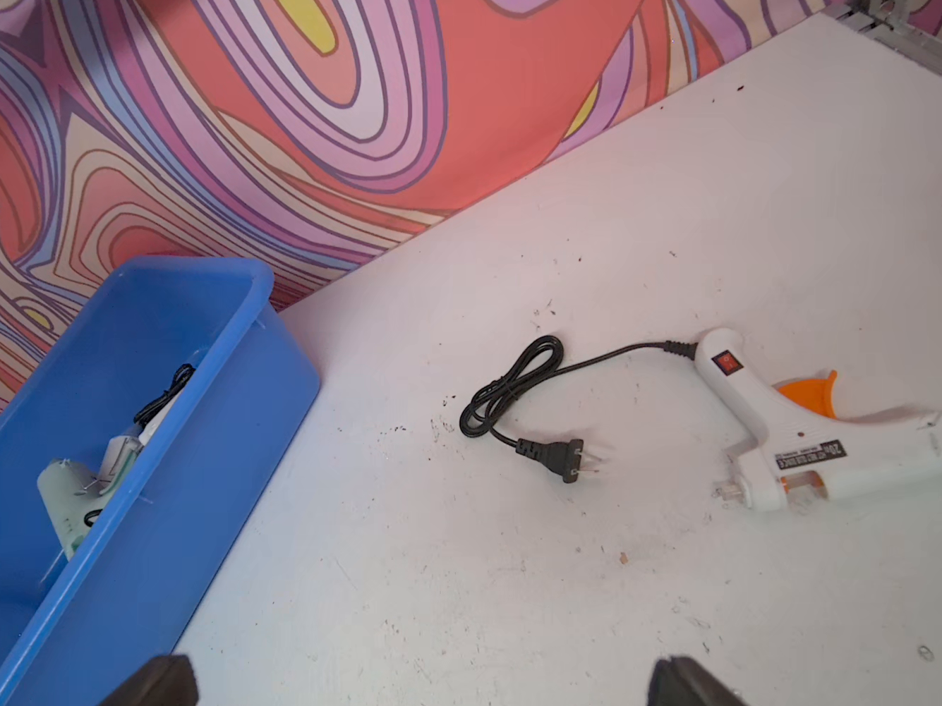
To slide the white glue gun away from the centre of the photo, which side of it should I push, right or left? -> left
If a crop mistakenly cut the white glue gun out of the photo, which half was removed, right or left? -> right
